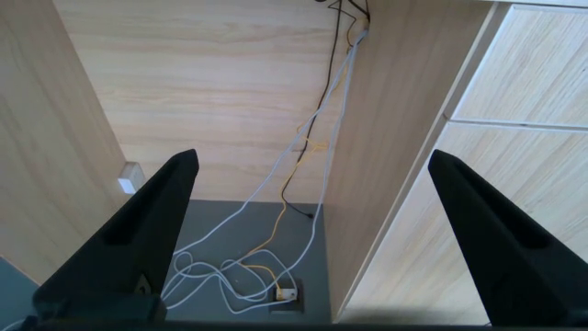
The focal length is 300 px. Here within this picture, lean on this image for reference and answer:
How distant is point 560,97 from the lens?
1.097ft

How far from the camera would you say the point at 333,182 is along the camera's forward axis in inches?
41.79

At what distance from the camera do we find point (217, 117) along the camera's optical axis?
969 millimetres

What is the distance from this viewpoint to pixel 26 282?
0.75 m

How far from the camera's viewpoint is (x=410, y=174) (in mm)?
458

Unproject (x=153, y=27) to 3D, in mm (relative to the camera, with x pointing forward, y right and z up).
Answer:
(779, -348, 369)

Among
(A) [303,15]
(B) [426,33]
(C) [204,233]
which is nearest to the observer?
(B) [426,33]

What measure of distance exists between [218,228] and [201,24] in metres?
0.70

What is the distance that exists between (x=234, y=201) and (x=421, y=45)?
3.118 feet

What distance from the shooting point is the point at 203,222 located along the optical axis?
3.892 feet

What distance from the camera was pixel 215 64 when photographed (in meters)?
0.84

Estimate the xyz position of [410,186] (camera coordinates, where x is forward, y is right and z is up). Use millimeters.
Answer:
(457, 170, -17)

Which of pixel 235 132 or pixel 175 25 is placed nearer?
pixel 175 25

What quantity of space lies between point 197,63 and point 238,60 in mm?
111

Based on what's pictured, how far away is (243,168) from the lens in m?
1.13

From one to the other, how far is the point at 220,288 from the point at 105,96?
696 millimetres

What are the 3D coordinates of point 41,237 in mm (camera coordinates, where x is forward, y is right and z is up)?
(755, -601, -149)

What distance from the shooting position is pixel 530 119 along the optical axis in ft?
1.17

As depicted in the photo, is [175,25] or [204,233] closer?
[175,25]

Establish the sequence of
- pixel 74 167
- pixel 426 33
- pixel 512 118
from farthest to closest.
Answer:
1. pixel 74 167
2. pixel 426 33
3. pixel 512 118

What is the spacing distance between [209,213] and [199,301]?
320 mm

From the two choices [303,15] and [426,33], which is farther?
[303,15]

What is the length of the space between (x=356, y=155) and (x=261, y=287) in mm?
569
